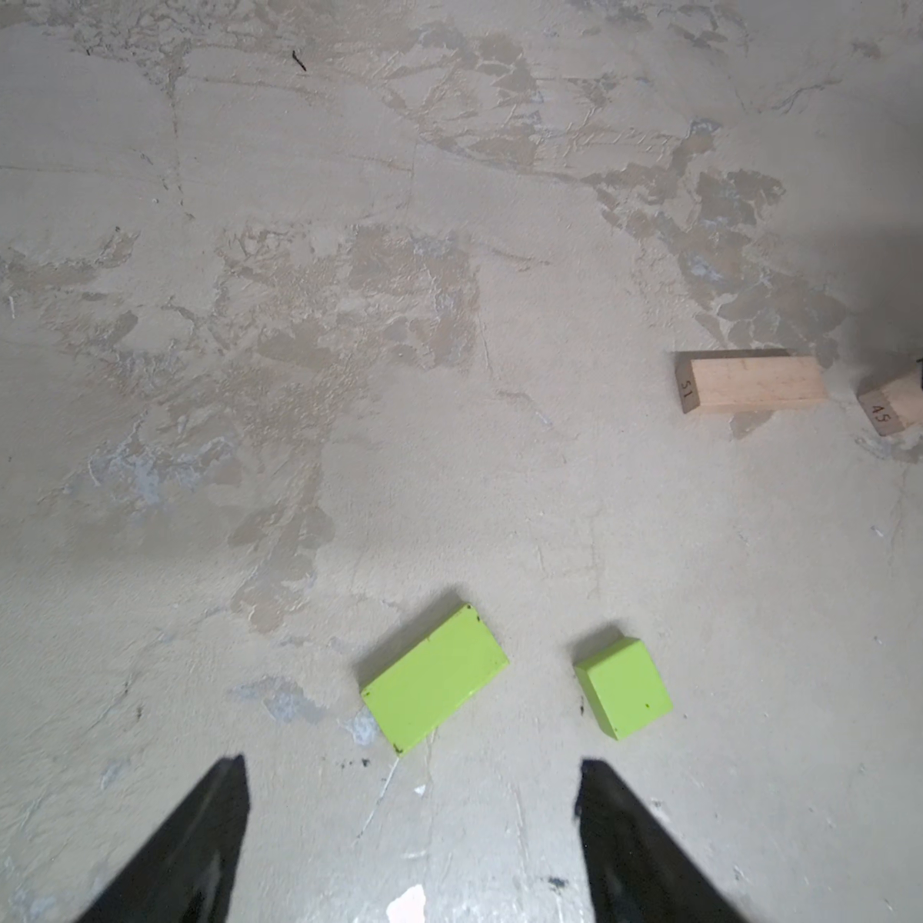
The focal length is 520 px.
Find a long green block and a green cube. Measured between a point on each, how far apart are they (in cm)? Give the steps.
Long green block: pixel (433, 678), depth ≈ 22.3 cm
Green cube: pixel (624, 687), depth ≈ 22.9 cm
Gap across the image ≈ 8.5 cm
Depth gap = 22.9 − 22.3 = 0.6 cm
Straight-line distance = √(gap across the image² + depth gap²) = √(8.5² + 0.6²) = 8.5 cm
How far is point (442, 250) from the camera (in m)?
0.295
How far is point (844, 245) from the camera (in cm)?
32.5
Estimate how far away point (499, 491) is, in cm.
26.2
